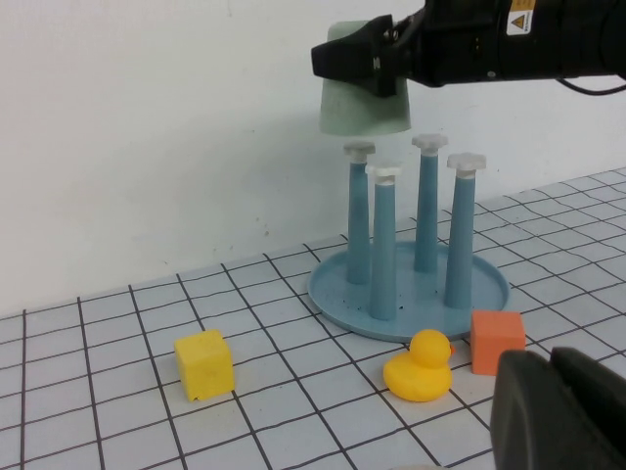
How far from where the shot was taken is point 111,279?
593mm

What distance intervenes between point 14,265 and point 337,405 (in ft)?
1.080

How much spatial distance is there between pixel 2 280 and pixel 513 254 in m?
0.506

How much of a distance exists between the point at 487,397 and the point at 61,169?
0.405 metres

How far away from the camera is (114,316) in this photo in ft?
1.779

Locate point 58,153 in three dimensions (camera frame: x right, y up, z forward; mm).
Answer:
(-226, 77, 529)

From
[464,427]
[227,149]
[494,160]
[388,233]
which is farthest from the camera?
[494,160]

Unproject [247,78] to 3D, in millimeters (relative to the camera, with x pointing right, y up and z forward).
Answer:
(-65, 158, 580)

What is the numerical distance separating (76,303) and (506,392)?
52.8 centimetres

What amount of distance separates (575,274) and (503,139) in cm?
22.7

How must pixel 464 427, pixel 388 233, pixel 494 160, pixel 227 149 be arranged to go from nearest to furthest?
pixel 464 427 → pixel 388 233 → pixel 227 149 → pixel 494 160

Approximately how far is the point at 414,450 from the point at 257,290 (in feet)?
0.814

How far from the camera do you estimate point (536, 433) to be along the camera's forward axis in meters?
0.084

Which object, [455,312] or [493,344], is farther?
[455,312]

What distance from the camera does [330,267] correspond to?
0.612 metres

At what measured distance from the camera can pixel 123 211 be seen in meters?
0.574

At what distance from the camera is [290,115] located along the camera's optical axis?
61.3cm

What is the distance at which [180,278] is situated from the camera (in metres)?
0.609

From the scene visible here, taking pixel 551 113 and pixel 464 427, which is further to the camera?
pixel 551 113

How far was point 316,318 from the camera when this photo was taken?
1.746 feet

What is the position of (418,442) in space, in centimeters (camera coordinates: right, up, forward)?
(6.7, -13.1, 38.9)

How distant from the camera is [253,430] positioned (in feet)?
1.319

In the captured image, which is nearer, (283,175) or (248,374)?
(248,374)
